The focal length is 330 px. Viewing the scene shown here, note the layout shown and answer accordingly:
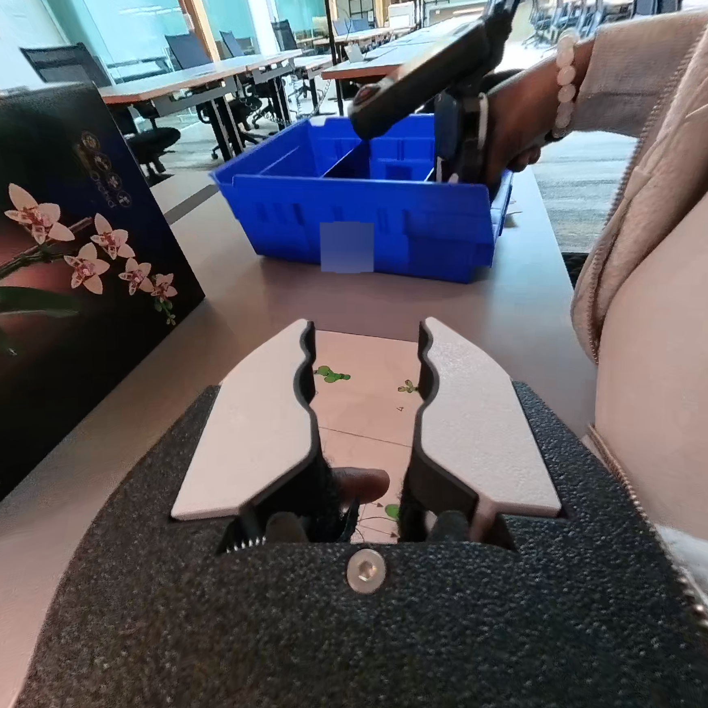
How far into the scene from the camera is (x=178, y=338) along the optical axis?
0.325 meters

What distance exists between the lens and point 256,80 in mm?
2746

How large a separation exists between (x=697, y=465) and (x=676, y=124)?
154mm

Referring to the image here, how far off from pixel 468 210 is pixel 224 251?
32.6cm

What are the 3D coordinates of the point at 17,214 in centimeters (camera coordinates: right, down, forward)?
(-20.7, -8.7, 20.8)

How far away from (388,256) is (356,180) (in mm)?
81

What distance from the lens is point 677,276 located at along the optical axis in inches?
5.48

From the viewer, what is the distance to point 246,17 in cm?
476.6

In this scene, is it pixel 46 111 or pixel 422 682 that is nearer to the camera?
pixel 422 682

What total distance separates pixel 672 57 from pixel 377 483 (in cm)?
33.8

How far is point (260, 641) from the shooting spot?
4.5 centimetres

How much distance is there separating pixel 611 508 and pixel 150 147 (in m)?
3.136

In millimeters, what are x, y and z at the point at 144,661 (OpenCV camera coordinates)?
(-26, 39, 44)

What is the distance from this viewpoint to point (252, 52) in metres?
4.856

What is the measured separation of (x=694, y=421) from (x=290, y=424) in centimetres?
15.2

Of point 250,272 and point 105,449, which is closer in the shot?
point 105,449

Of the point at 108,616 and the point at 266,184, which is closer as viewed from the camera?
the point at 108,616

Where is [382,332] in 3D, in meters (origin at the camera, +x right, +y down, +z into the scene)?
(0.026, -0.020, 0.292)

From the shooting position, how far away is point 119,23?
3.939 m

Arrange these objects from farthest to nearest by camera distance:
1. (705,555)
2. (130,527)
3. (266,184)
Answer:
(266,184) > (705,555) > (130,527)

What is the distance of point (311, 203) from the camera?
316 mm

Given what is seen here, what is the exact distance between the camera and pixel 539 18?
4.418m

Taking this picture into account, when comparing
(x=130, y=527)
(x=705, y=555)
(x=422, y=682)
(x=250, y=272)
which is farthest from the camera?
(x=250, y=272)
